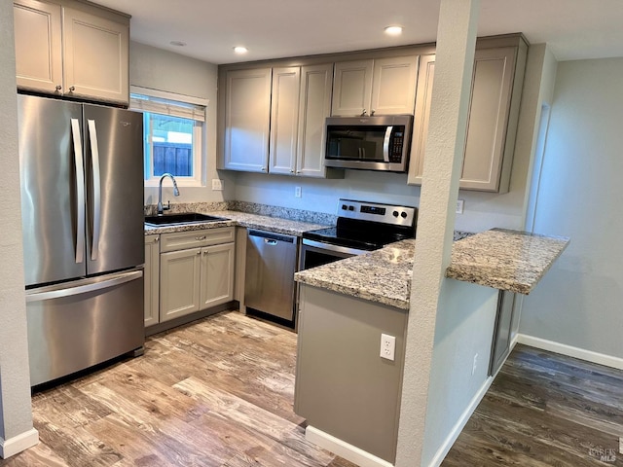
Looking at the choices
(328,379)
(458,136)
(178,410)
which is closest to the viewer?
(458,136)

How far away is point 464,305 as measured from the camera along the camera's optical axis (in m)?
2.09

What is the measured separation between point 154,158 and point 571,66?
3625 mm

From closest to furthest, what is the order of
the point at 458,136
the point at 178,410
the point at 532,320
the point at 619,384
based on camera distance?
the point at 458,136 → the point at 178,410 → the point at 619,384 → the point at 532,320

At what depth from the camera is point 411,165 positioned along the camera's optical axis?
3258 millimetres

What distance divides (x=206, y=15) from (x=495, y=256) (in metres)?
2.33

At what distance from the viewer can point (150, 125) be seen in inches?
154

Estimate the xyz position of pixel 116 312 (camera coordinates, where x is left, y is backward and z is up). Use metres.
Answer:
(1.31, -2.87, -0.53)

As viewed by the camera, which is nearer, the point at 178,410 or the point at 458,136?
the point at 458,136

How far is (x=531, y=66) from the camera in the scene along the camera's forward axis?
118 inches

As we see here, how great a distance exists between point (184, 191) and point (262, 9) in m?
2.07

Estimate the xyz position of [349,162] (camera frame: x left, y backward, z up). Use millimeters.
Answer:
(-316, -3502, 580)

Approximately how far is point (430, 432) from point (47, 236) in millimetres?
2287

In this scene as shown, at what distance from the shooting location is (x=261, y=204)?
4539 mm

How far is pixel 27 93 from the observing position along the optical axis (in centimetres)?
258

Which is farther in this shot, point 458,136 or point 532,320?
point 532,320

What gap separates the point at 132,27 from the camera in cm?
319

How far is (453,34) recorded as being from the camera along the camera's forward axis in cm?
152

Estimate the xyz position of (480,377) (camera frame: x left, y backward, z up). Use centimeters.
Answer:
(-108, -271, -92)

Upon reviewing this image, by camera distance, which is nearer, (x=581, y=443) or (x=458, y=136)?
(x=458, y=136)

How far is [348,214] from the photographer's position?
154 inches

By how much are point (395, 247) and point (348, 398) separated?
120cm

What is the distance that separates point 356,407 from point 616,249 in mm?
2588
